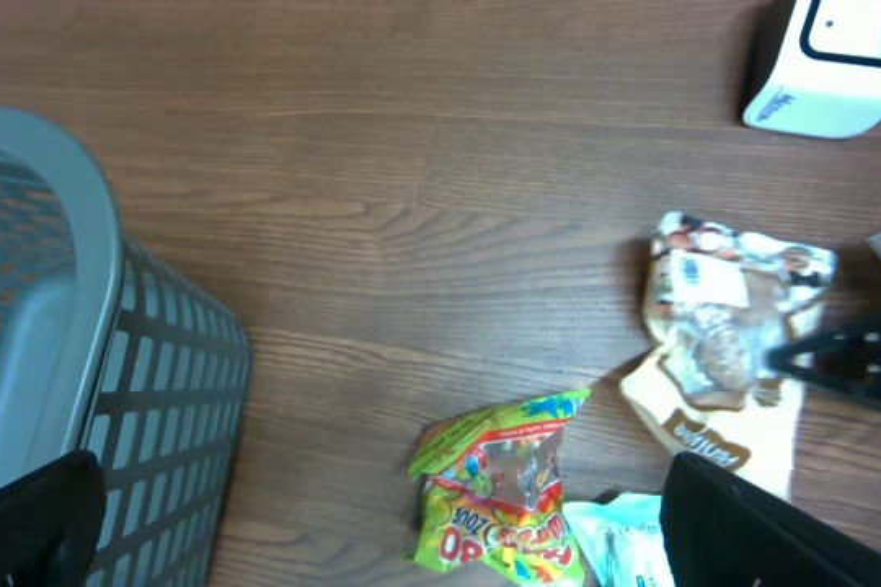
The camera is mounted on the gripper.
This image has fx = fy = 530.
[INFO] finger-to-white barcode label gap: 389 mm
